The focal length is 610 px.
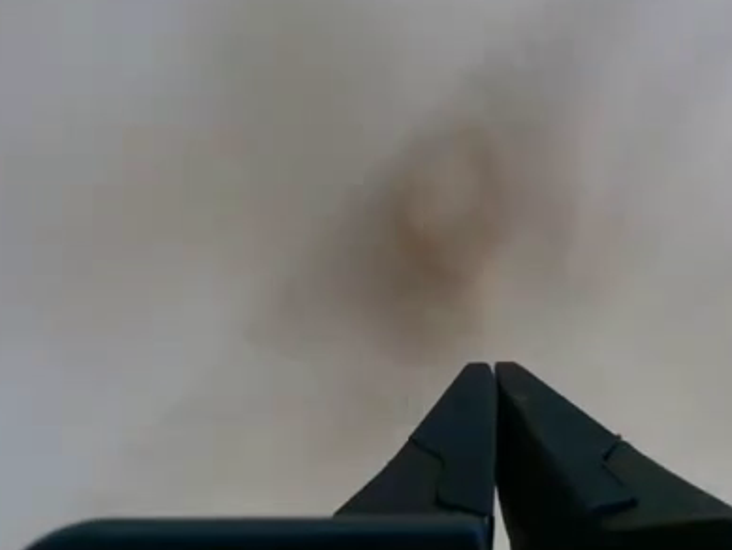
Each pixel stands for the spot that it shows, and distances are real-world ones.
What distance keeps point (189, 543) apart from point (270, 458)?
8.7 cm

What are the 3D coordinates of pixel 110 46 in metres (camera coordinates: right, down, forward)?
(-0.036, -0.032, 0.091)

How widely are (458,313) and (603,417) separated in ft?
0.143

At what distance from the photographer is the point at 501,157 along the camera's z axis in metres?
0.103

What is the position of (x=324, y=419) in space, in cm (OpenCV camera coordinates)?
(-0.8, 2.8, 11.8)

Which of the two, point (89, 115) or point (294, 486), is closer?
point (89, 115)

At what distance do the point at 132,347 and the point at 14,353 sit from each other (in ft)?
0.060

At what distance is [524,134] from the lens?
0.102 m

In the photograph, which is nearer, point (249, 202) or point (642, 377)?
point (249, 202)

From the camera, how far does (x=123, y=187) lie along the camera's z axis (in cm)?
9.8

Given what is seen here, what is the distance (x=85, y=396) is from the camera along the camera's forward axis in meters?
0.111

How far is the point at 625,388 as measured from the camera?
4.90 inches

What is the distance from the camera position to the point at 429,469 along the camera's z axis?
0.215 ft

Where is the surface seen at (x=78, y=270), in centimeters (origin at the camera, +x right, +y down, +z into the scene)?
(-4.6, -0.1, 10.2)

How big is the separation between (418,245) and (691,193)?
53 mm

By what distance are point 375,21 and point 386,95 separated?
1.1 cm

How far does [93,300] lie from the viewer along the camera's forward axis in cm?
10.4

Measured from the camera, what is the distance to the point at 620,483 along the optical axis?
6.0cm

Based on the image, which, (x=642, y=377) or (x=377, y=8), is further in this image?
(x=642, y=377)

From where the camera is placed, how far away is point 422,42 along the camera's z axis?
9.5 centimetres

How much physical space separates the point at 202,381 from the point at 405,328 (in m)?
0.038
